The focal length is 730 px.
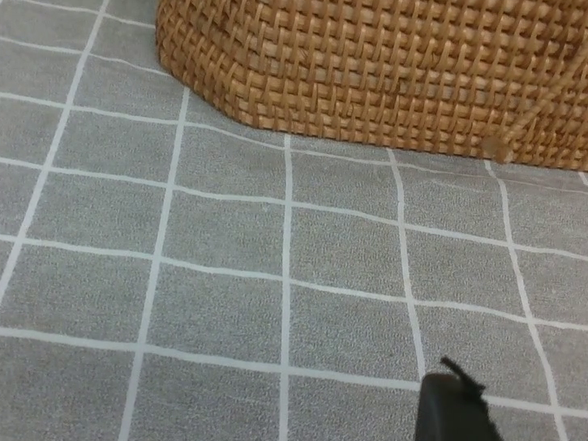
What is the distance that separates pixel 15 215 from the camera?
0.260m

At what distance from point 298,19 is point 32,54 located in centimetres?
12.7

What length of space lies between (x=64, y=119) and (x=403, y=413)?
0.596ft

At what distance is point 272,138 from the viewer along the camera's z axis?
1.088 feet

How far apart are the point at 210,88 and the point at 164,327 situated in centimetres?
13.1

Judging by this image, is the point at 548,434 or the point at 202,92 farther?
the point at 202,92

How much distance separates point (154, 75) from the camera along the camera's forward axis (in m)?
0.345

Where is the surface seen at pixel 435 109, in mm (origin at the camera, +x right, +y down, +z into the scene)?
(62, -49, 332)

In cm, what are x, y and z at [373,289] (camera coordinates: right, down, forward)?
(3.0, 2.6, 27.7)

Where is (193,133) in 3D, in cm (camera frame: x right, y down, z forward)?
(-4.4, -3.8, 32.0)

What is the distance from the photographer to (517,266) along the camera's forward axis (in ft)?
1.007

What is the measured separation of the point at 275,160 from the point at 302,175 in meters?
0.014

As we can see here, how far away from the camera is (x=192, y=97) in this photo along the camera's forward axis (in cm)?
33.9

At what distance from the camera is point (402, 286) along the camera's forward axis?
28.2cm

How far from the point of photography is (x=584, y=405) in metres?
0.260

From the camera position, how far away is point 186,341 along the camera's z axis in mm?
238

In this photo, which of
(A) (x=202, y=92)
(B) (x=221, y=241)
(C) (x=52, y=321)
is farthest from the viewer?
(A) (x=202, y=92)

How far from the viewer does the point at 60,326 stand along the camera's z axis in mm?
230

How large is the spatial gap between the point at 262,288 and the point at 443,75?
0.418 ft

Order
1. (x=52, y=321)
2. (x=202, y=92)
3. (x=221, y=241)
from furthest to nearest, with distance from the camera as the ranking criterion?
(x=202, y=92) → (x=221, y=241) → (x=52, y=321)

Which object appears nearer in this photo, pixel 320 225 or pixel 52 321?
pixel 52 321

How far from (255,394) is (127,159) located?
0.119 metres

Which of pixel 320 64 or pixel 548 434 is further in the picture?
pixel 320 64
